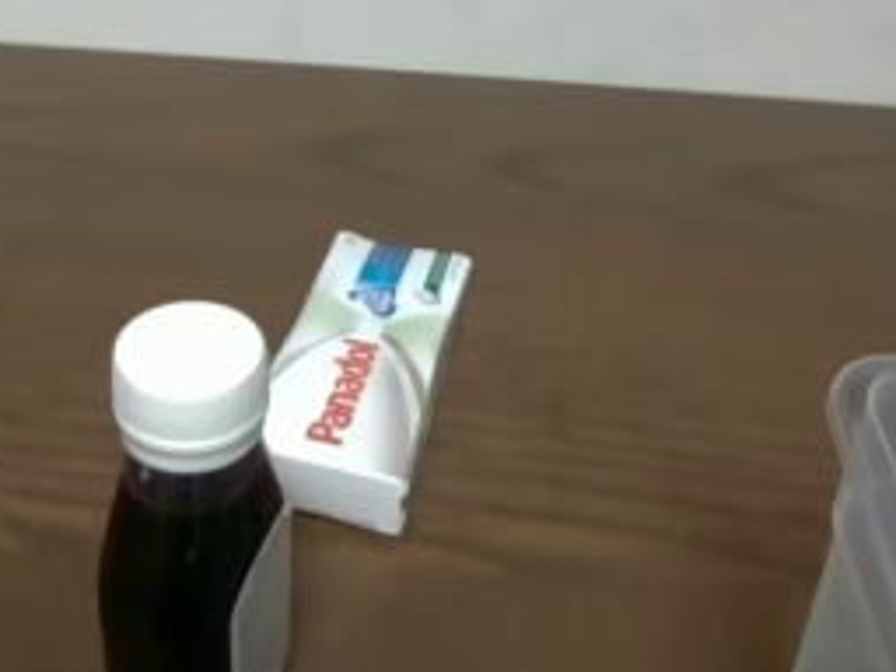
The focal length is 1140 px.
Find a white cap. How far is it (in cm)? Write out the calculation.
Position in the image: (187, 351)
Endpoints: (190, 302), (190, 470)
Apparent size = 470 - 302 = 168 px
True size: about 3.3 cm
Distance from the camera = focal length * true size / apparent size = 1140 * 3.3 / 168 = 22.4 cm
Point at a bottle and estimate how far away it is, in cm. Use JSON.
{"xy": [194, 565], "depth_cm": 22.3}
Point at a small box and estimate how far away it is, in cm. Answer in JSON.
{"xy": [358, 369], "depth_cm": 34.9}
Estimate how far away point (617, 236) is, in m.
0.491
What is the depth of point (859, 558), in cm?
21.0
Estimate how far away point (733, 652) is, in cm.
30.6
